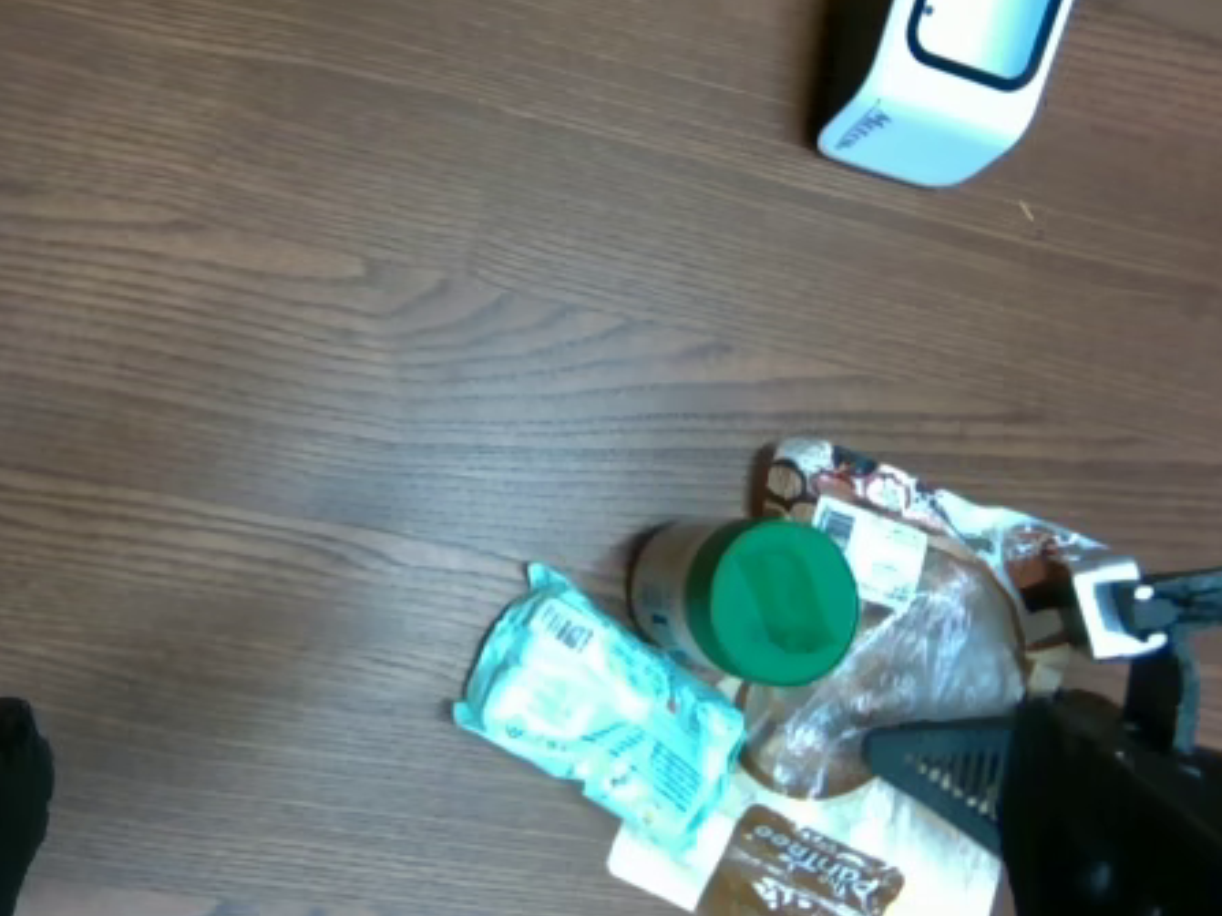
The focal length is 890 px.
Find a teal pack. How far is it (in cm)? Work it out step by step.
Location: (583, 698)
Edges: (490, 638), (727, 779)
Size in the image = √((727 - 490)² + (779 - 638)²) = 276 px
Actual size ≈ 12.1 cm
Depth = focal length × actual size / size in the image = 890 × 12.1 / 276 = 39.0 cm
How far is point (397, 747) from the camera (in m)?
0.393
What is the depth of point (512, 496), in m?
0.416
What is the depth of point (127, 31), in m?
0.401
